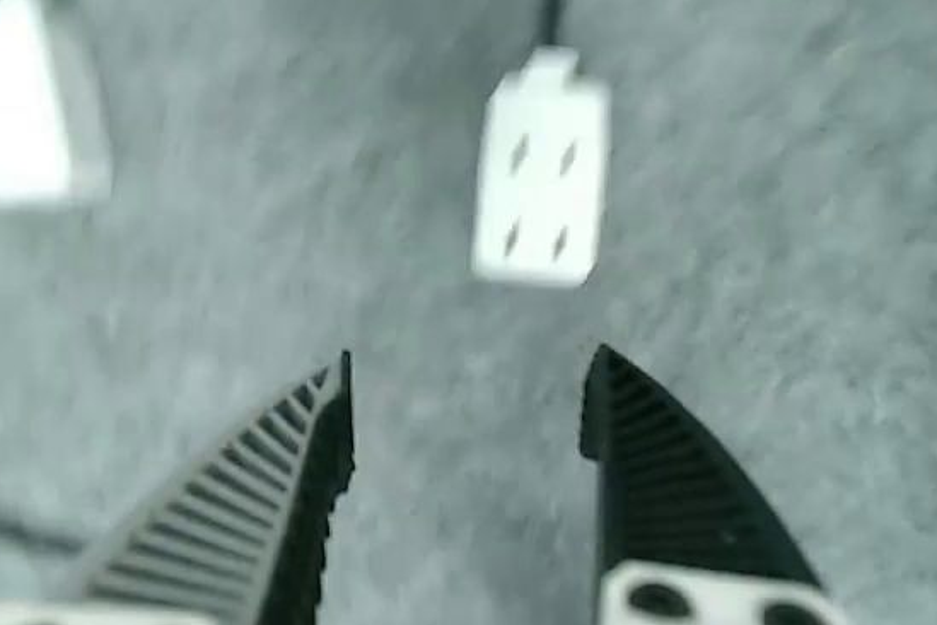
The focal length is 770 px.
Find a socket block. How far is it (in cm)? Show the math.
Position in the image: (541, 175)
Edge pixels: (481, 159), (604, 172)
Span in the image = sqrt((604 - 481)^2 + (172 - 159)^2) = 124 px
True span: about 3.1 cm
Distance = focal length * true span / span in the image = 770 * 3.1 / 124 = 19.2 cm
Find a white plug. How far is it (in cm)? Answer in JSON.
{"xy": [19, 113], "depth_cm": 19.2}
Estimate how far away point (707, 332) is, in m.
0.210
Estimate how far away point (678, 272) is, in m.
0.209
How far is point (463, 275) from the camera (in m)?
0.215
